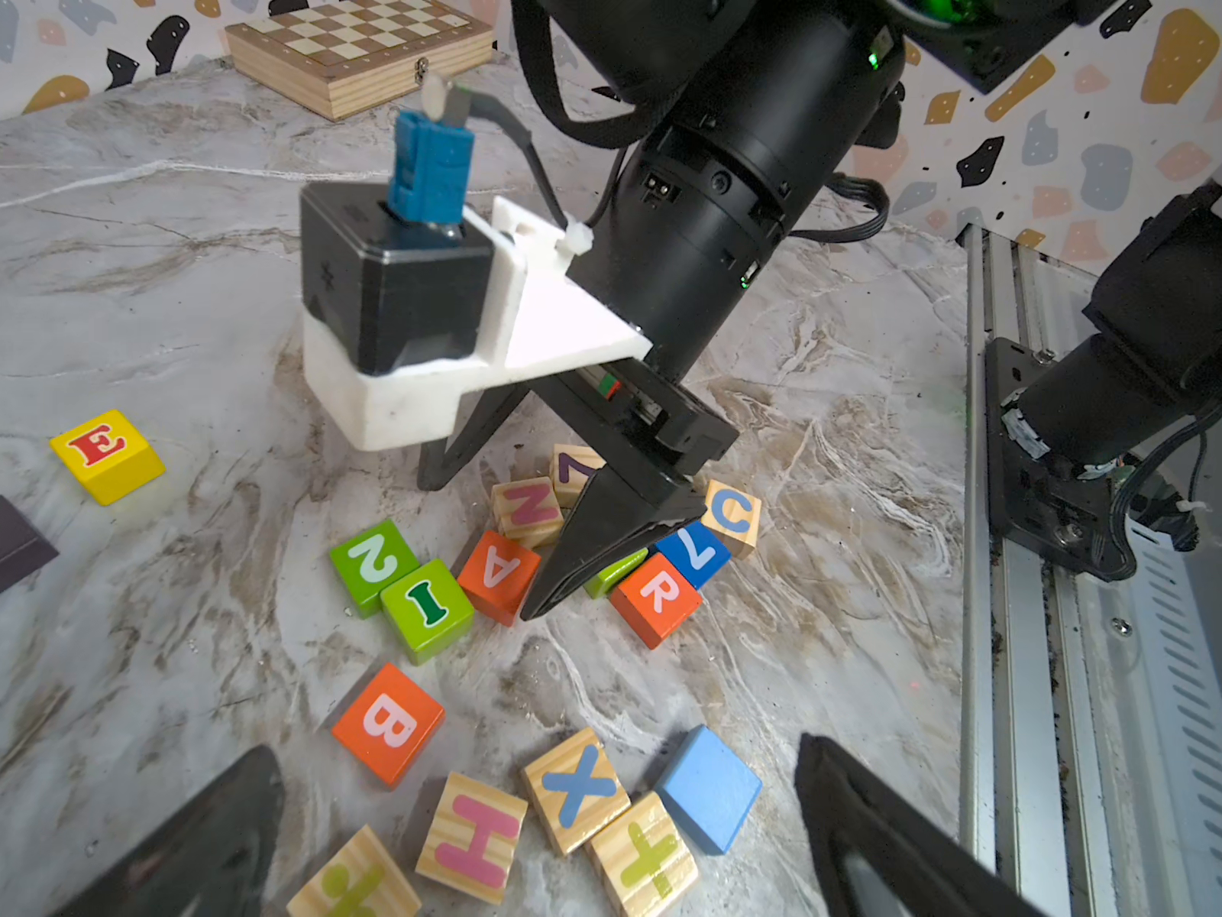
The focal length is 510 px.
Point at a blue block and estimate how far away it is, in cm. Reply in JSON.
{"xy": [708, 788], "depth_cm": 19.5}
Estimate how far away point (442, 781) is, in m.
0.20
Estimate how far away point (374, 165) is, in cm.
42.6
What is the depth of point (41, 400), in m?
0.26
